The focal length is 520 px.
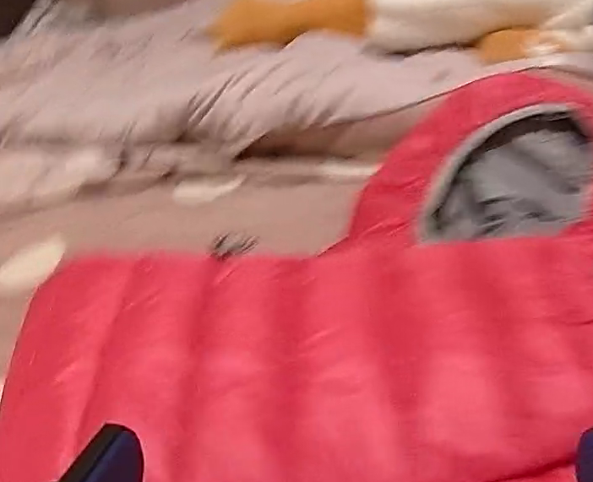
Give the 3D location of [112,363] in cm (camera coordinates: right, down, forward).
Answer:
(-7.4, 4.7, 19.4)

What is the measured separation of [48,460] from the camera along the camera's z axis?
16.1 centimetres

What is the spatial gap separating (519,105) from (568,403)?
0.257 m

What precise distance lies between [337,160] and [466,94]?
0.436 ft

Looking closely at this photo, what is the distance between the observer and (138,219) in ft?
1.439

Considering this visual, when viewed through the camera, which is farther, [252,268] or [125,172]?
[125,172]

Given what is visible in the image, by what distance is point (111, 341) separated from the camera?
20.4 cm

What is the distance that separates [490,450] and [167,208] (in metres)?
0.355

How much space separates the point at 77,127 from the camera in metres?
0.621

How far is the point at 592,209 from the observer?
30.0 centimetres

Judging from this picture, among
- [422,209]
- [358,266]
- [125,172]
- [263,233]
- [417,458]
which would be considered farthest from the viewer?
[125,172]

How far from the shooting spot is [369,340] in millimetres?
196

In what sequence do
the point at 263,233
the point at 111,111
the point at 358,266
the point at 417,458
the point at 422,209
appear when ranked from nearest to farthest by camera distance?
1. the point at 417,458
2. the point at 358,266
3. the point at 422,209
4. the point at 263,233
5. the point at 111,111

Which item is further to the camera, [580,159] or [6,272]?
[6,272]

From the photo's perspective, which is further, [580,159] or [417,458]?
[580,159]

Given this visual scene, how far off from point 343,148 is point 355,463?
333mm

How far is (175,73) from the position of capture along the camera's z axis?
66.6 centimetres

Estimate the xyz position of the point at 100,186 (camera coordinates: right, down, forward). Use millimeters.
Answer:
(-203, -58, 509)

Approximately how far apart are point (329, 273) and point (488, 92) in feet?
0.723

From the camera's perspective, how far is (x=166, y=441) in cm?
16.7

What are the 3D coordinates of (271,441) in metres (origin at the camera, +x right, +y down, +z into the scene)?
(-0.009, 0.067, 0.165)

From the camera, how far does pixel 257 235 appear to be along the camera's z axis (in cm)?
38.4

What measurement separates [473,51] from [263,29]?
286 mm
